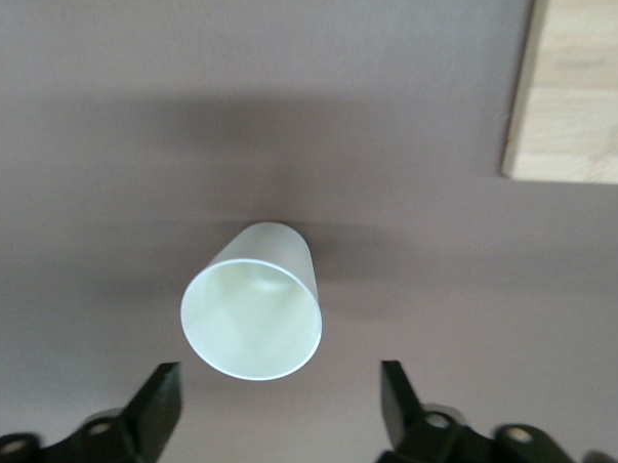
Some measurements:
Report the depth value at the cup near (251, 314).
I'd estimate 0.263 m.
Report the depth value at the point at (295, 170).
I'd estimate 0.260 m.
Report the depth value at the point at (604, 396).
I'd estimate 0.318 m.
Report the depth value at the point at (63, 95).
I'd estimate 0.248 m.
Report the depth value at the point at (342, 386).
I'd estimate 0.327 m.
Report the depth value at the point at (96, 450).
I'd estimate 0.098 m.
